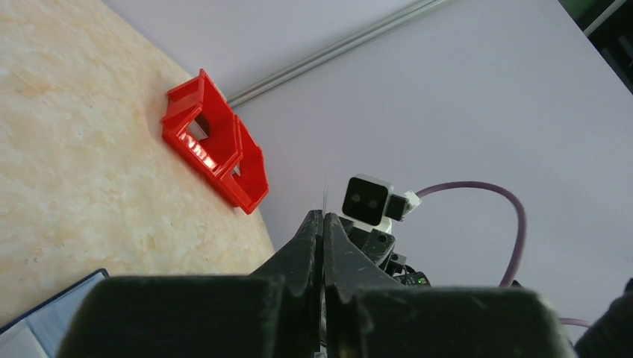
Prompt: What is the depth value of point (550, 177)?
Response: 75.7cm

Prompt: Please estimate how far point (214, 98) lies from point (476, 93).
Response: 63.8cm

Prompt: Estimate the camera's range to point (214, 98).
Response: 65.3cm

